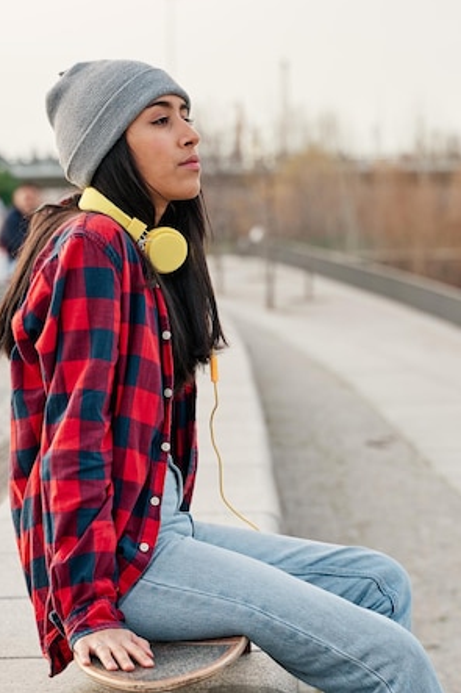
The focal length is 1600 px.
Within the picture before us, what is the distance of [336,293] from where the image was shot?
40999mm

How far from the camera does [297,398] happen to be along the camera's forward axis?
15896 millimetres

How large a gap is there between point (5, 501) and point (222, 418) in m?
3.01

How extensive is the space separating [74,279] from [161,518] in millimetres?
581

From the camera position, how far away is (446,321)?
3453 centimetres

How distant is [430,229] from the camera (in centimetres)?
4846

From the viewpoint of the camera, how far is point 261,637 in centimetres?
339

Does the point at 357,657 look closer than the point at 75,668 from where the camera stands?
Yes

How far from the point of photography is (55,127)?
12.0 feet

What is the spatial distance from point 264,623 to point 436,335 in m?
27.5

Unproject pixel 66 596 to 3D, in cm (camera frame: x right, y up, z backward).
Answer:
(-34, -52, -330)

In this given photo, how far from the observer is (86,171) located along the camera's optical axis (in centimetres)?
360

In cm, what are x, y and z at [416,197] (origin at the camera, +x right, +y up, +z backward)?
(603, 482, -5193)

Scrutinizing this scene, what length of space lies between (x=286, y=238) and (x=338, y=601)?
6045 centimetres

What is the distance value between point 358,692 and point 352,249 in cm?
5388

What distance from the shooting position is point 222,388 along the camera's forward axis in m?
12.6

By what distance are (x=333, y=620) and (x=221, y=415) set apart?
7405 mm

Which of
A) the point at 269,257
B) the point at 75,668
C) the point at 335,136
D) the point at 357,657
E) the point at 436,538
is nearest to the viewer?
the point at 357,657

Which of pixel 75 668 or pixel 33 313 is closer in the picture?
pixel 33 313

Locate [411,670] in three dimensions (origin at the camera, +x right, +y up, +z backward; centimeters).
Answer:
(37, -67, -328)

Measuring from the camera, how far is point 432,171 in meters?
62.9

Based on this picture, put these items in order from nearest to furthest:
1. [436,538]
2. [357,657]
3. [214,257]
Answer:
1. [357,657]
2. [436,538]
3. [214,257]

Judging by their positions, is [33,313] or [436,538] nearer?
[33,313]
